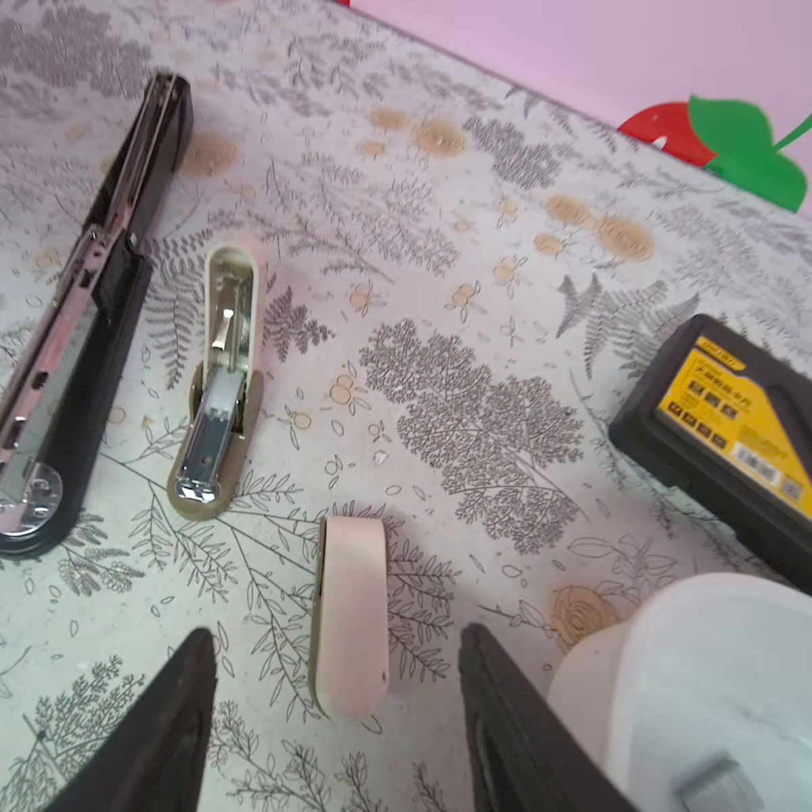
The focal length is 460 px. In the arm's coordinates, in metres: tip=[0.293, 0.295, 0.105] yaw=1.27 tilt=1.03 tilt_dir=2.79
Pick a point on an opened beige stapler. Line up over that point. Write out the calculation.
Opened beige stapler: at (220, 392)
Spot straight below the gripper: (316, 671)
Offset right in the picture: about -0.043 m
Offset up in the picture: about 0.100 m
Picture right, in the arm's axes = (cos(yaw), sin(yaw)) = (cos(1.27), sin(1.27)) = (0.296, 0.955)
Picture up, in the arm's axes = (-sin(yaw), cos(yaw)) = (-0.955, 0.296)
Move = offset right * picture right + offset up * picture up = -0.043 * (0.296, 0.955) + 0.100 * (-0.955, 0.296) = (-0.108, -0.011) m
Goal = tip + move = (0.293, 0.295) + (-0.108, -0.011) = (0.185, 0.284) m
Length of the move = sqrt((-0.108)^2 + (-0.011)^2) = 0.109 m
Lined up already (within 0.02 m)? 0.109 >= 0.02, so no
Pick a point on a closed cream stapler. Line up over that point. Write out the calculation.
Closed cream stapler: at (350, 620)
Spot straight below the gripper: (316, 671)
Offset right in the picture: about 0.011 m
Offset up in the picture: about 0.014 m
Picture right, in the arm's axes = (cos(yaw), sin(yaw)) = (cos(1.27), sin(1.27)) = (0.296, 0.955)
Picture up, in the arm's axes = (-sin(yaw), cos(yaw)) = (-0.955, 0.296)
Move = offset right * picture right + offset up * picture up = 0.011 * (0.296, 0.955) + 0.014 * (-0.955, 0.296) = (-0.010, 0.015) m
Goal = tip + move = (0.293, 0.295) + (-0.010, 0.015) = (0.283, 0.310) m
Length of the move = sqrt((-0.010)^2 + 0.015^2) = 0.018 m
Lined up already (within 0.02 m)? 0.018 < 0.02, so yes
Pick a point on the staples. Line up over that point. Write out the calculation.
Staples: at (712, 784)
Spot straight below the gripper: (316, 671)
Offset right in the picture: about 0.144 m
Offset up in the picture: about -0.033 m
Picture right, in the arm's axes = (cos(yaw), sin(yaw)) = (cos(1.27), sin(1.27)) = (0.296, 0.955)
Picture up, in the arm's axes = (-sin(yaw), cos(yaw)) = (-0.955, 0.296)
Move = offset right * picture right + offset up * picture up = 0.144 * (0.296, 0.955) + (-0.033) * (-0.955, 0.296) = (0.074, 0.128) m
Goal = tip + move = (0.293, 0.295) + (0.074, 0.128) = (0.367, 0.423) m
Length of the move = sqrt(0.074^2 + 0.128^2) = 0.148 m
Lined up already (within 0.02 m)? 0.148 >= 0.02, so no
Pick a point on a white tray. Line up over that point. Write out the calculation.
White tray: at (632, 633)
Spot straight below the gripper: (316, 671)
Offset right in the picture: about 0.087 m
Offset up in the picture: about 0.006 m
Picture right, in the arm's axes = (cos(yaw), sin(yaw)) = (cos(1.27), sin(1.27)) = (0.296, 0.955)
Picture up, in the arm's axes = (-sin(yaw), cos(yaw)) = (-0.955, 0.296)
Move = offset right * picture right + offset up * picture up = 0.087 * (0.296, 0.955) + 0.006 * (-0.955, 0.296) = (0.020, 0.085) m
Goal = tip + move = (0.293, 0.295) + (0.020, 0.085) = (0.313, 0.380) m
Length of the move = sqrt(0.020^2 + 0.085^2) = 0.087 m
Lined up already (within 0.02 m)? 0.087 >= 0.02, so no
